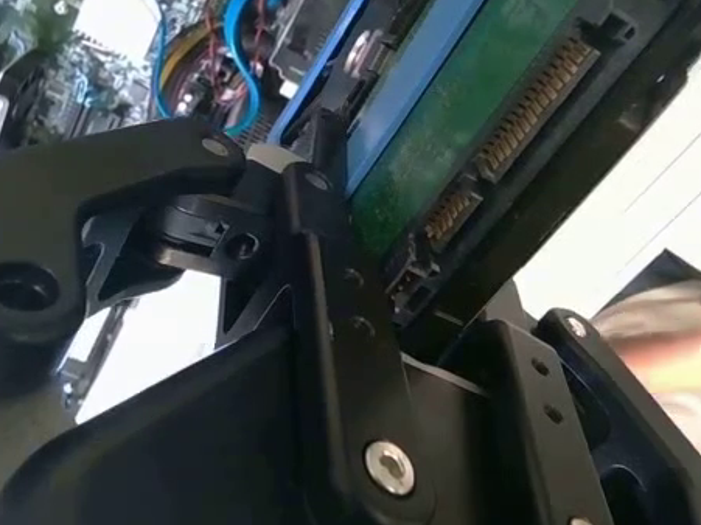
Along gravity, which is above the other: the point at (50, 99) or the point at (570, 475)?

It's the point at (570, 475).

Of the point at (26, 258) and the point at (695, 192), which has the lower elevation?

It's the point at (695, 192).

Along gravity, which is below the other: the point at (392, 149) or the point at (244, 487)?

It's the point at (392, 149).

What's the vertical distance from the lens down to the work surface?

The camera is at 38.7 cm.

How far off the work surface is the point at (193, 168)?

Its height is 29.8 cm.

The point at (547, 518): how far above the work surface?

Its height is 34.9 cm.

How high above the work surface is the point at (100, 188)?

It's 31.4 cm up.

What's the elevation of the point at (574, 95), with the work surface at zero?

Its height is 30.4 cm.

